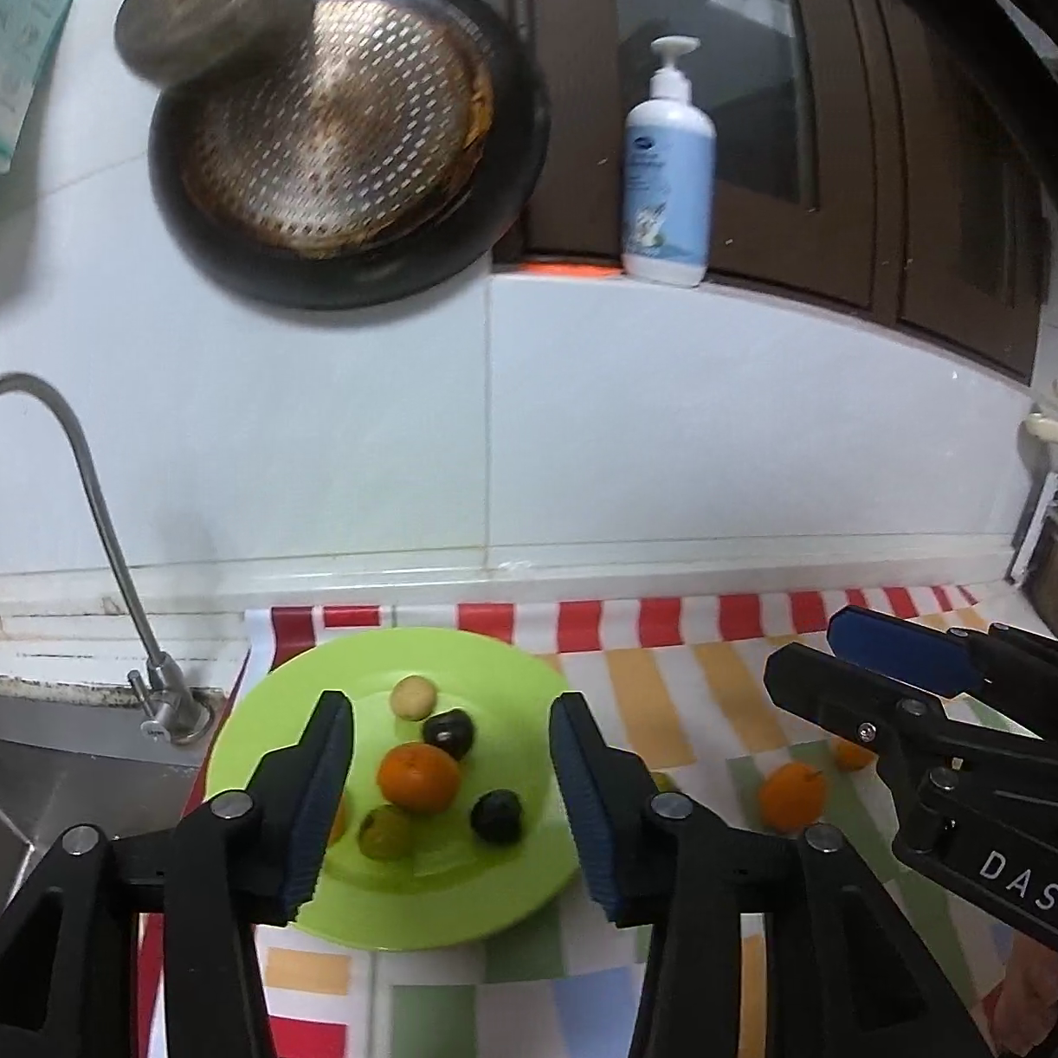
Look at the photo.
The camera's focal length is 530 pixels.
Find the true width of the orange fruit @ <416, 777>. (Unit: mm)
39 mm.
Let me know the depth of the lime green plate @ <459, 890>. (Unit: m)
0.213 m.
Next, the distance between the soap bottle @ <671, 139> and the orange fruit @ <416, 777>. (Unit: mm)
395 mm.
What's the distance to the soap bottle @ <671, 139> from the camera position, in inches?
8.9 in.
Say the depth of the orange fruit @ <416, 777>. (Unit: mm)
240 mm.
